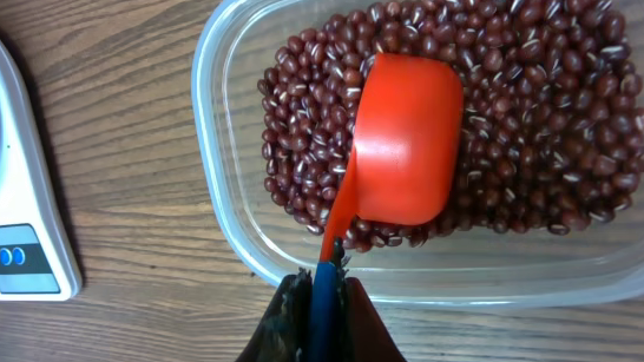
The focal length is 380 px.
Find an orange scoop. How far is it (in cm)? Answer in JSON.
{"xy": [395, 188], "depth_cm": 12.3}
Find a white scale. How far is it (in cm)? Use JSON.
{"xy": [18, 264], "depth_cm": 27.2}
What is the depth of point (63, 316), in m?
0.295
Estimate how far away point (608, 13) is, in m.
0.124
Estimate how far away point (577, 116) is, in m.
0.128
